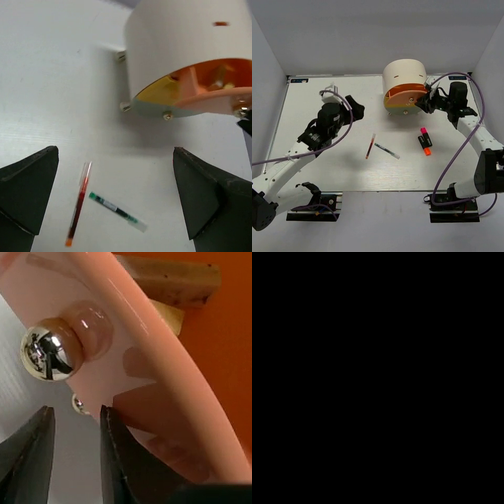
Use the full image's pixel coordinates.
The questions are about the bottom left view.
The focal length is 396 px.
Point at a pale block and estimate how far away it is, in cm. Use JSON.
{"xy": [168, 282], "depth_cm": 17.4}
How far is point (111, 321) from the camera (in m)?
0.109
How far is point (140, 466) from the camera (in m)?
0.090
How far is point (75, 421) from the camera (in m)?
0.347
